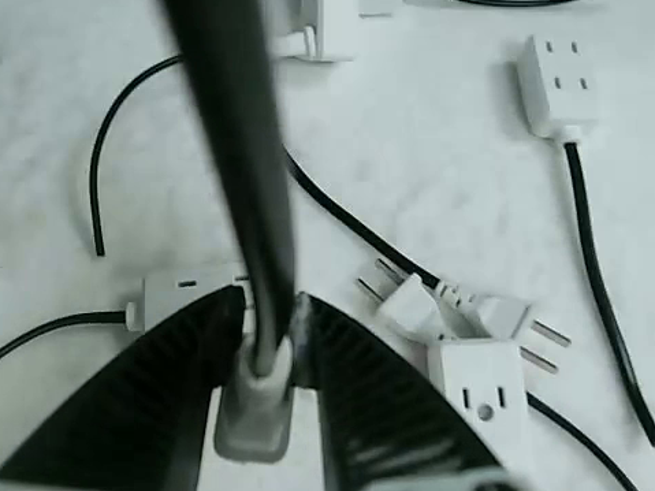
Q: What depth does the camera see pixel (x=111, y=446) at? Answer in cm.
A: approximately 8.8 centimeters
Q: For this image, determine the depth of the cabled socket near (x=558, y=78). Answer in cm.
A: approximately 28.7 centimeters
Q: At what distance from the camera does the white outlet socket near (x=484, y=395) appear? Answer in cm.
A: approximately 21.6 centimeters
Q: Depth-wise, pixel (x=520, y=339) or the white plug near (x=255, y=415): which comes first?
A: the white plug near (x=255, y=415)
